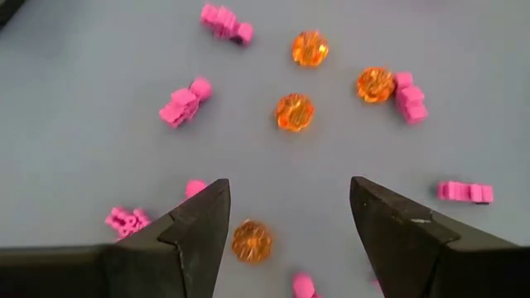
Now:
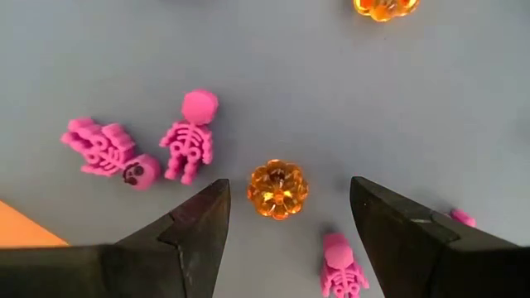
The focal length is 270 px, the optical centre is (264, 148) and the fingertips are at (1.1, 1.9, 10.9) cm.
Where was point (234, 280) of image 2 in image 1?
out of view
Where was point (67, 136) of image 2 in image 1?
[109, 218]
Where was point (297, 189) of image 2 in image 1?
[265, 238]
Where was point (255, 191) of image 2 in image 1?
[236, 244]
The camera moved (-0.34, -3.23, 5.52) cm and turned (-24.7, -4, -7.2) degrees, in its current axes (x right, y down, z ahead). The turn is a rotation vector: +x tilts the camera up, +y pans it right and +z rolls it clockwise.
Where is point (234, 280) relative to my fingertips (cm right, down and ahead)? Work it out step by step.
In image 1: out of view, so can't triangulate
Estimated depth ≈ 12.0 cm
Right of the camera = (x − centre x) × depth ÷ focal length = (234 − 264) × 12.0 ÷ 270 = -1.3 cm
Down from the camera = (y − centre y) × depth ÷ focal length = (280 − 148) × 12.0 ÷ 270 = 5.9 cm
Offset = (right, down, depth) − fingertips = (-1.3, 5.9, 12.0) − (1.1, 1.9, 10.9) = (-2.4, 4.0, 1.1) cm
Between the fingers? no
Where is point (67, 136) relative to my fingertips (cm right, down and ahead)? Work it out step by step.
In image 1: (109, 218)
Lens distortion: small
Without the rotation = (109, 218) rotated by (24.7, 4, 7.2) degrees = (134, 81)
Shift in x = 134 − 67 = 67 px
Pixels from centre = 134 − 264 = -130 px
Depth = (focal length × move right − pixels from centre × move ahead) ÷ shift = (270 × (-0.34) − (-130) × 5.52) ÷ 67 = (-91.8 − (-717.6)) ÷ 67 = 625.8 ÷ 67 = 9.3 cm
Right of the camera = (x − centre x) × depth ÷ focal length = (67 − 264) × 9.3 ÷ 270 = -6.8 cm
Down from the camera = (y − centre y) × depth ÷ focal length = (136 − 148) × 9.3 ÷ 270 = -0.4 cm
Offset = (right, down, depth) − fingertips = (-6.8, -0.4, 9.3) − (1.1, 1.9, 10.9) = (-7.9, -2.3, -1.6) cm
Between the fingers? no
